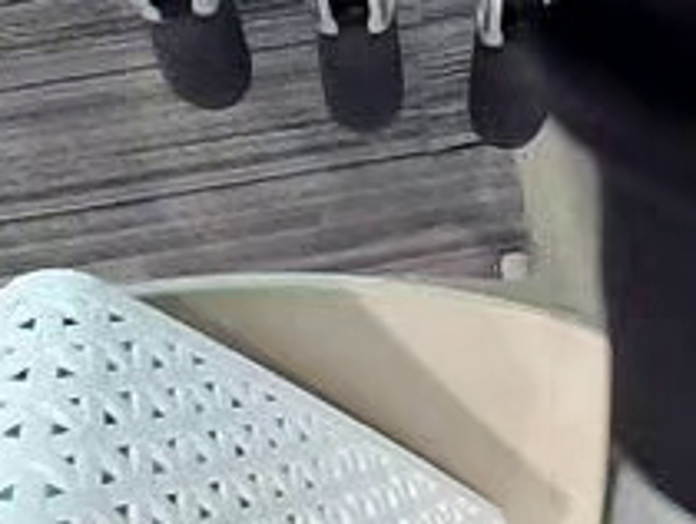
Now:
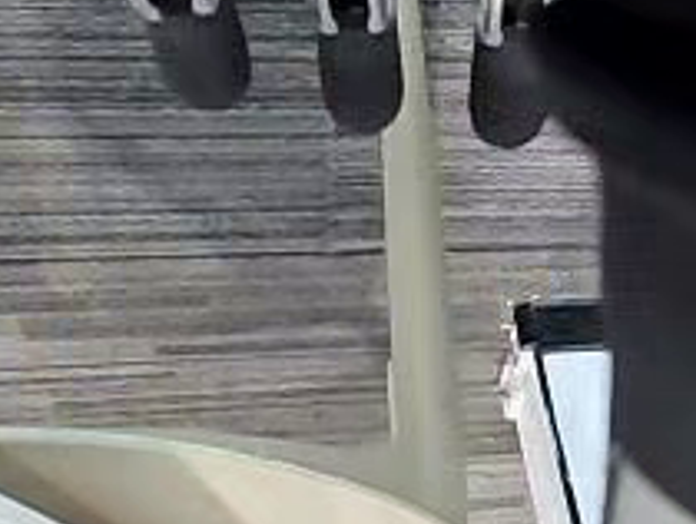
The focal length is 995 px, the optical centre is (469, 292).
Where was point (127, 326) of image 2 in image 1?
[245, 255]
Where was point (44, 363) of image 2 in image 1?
hidden
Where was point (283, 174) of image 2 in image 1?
hidden
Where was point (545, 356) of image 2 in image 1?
hidden
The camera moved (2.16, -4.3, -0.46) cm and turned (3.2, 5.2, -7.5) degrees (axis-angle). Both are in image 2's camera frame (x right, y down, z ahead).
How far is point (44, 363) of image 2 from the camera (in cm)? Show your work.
Match in image 1: hidden, so can't triangulate
Estimated depth ~ 83.2 cm
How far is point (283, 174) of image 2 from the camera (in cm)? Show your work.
Match in image 1: hidden, so can't triangulate
Estimated depth ~ 72.3 cm
